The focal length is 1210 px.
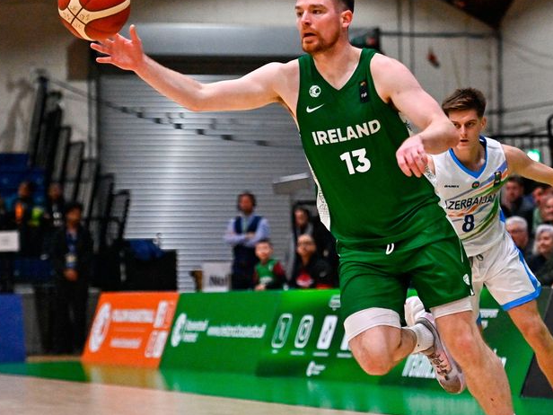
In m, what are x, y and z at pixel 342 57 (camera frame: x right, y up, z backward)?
(0.30, 0.69, -5.55)

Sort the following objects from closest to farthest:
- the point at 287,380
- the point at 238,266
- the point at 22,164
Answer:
1. the point at 287,380
2. the point at 238,266
3. the point at 22,164

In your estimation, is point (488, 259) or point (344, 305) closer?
point (344, 305)

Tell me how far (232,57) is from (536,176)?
1748 cm

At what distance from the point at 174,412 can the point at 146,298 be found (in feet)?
23.0

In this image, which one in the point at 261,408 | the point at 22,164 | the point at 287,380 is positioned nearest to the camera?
the point at 261,408

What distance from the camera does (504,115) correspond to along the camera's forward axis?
79.0 feet

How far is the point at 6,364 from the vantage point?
649 inches

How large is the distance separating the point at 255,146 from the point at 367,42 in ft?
10.3

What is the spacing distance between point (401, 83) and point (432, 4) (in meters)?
19.8

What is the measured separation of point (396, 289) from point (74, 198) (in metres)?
16.3

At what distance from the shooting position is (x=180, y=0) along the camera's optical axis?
2404 centimetres

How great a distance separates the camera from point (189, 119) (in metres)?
24.5

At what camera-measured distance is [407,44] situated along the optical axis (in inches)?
970

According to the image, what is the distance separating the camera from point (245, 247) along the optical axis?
60.0ft

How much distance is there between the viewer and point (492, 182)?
7.18 metres

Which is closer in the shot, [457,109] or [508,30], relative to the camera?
[457,109]

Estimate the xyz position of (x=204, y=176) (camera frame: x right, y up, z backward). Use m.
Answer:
(-1.44, 0.62, -24.16)

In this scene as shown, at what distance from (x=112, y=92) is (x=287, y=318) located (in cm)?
1185

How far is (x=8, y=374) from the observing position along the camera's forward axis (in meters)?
14.3

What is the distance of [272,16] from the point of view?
24.2 meters

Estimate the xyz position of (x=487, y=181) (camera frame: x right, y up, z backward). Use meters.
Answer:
(1.25, 0.15, -7.17)

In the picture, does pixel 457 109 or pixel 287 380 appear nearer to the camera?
pixel 457 109
